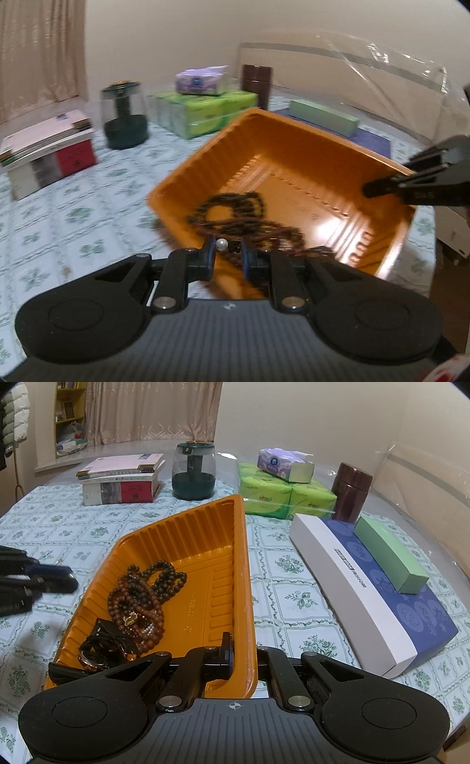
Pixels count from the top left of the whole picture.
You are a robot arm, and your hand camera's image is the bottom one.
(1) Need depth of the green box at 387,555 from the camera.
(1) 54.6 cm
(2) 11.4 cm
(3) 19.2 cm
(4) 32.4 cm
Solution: 4
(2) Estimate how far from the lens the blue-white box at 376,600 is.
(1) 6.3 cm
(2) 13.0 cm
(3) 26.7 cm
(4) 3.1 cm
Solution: 3
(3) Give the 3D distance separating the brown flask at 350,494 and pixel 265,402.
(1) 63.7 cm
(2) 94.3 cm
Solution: 2
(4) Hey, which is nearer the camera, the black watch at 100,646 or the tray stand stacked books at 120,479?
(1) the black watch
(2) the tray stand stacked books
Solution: 1
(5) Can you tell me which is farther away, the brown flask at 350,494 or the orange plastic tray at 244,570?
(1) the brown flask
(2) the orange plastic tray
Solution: 1
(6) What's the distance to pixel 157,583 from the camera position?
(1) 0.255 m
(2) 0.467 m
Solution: 1
